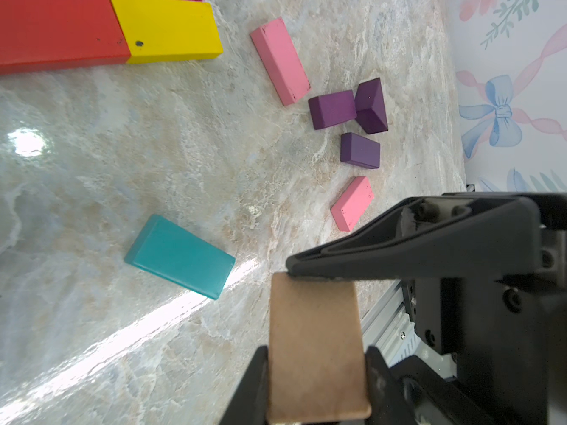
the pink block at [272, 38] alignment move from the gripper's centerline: 3.7 cm left, then 9.0 cm up
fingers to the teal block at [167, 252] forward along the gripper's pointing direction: 7.7 cm
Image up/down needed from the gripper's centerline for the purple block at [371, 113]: up
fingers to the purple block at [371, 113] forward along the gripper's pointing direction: 26.4 cm
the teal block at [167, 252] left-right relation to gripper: left
